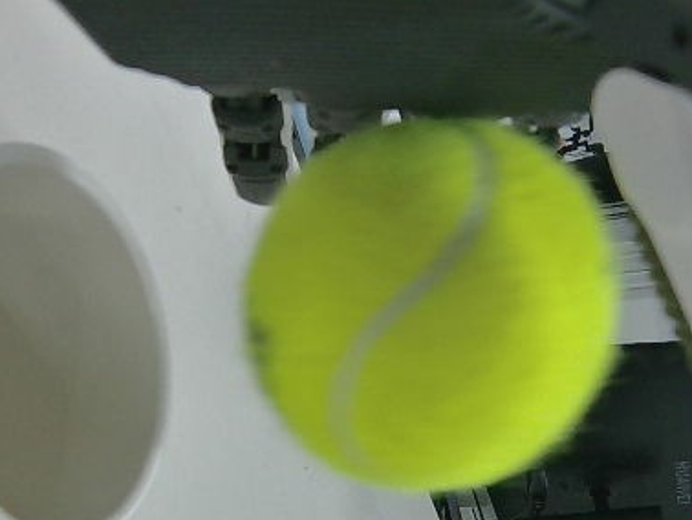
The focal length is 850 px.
Operator: From the camera, how far is the point at (407,57) (millimeters)? No need to be exact.
Robot: 93 millimetres, roughly.
Operator: At which pixel can you see the ball, and how far away, in millimeters?
Robot: (436,303), 106 millimetres
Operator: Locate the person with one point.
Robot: No person in view, so I can't say.
Operator: I need to know which of the point at (54,118) and the point at (429,105) is farther from the camera.
Robot: It's the point at (54,118).
